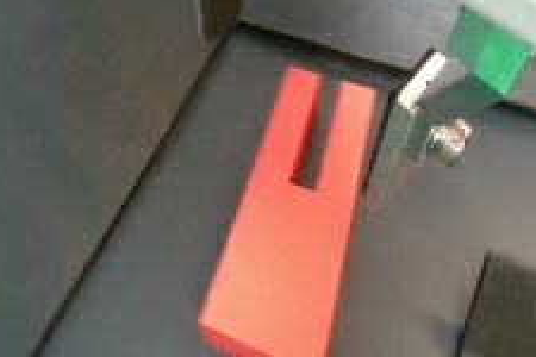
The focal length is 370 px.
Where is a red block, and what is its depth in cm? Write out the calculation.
Position in the image: (272, 293)
Edges: (239, 207), (347, 243)
Span in pixels = √((347 - 239)² + (243 - 207)²) = 114 px
Actual span ≈ 6.2 cm
Distance = focal length × actual span / span in pixels = 370 × 6.2 / 114 = 20.1 cm
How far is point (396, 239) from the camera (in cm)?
22.9
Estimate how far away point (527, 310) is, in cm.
17.8
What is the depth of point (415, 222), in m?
0.234
